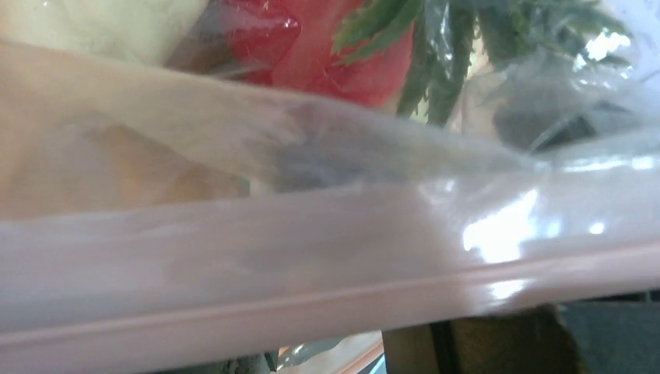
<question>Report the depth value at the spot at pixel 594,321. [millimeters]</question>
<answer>The distance between the lens and the spot at pixel 594,321 is 33mm.</answer>
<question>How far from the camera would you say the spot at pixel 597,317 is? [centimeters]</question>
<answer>From the lens, the spot at pixel 597,317 is about 3.4cm away.</answer>
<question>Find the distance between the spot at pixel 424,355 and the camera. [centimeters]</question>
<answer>From where the picture was taken, the spot at pixel 424,355 is about 6.3cm away.</answer>
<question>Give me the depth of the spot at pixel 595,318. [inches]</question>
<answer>The spot at pixel 595,318 is at a depth of 1.3in.</answer>
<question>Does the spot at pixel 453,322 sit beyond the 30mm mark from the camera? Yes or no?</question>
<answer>Yes</answer>
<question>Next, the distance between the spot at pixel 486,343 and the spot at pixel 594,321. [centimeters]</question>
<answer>The distance of the spot at pixel 486,343 from the spot at pixel 594,321 is about 1.5cm.</answer>
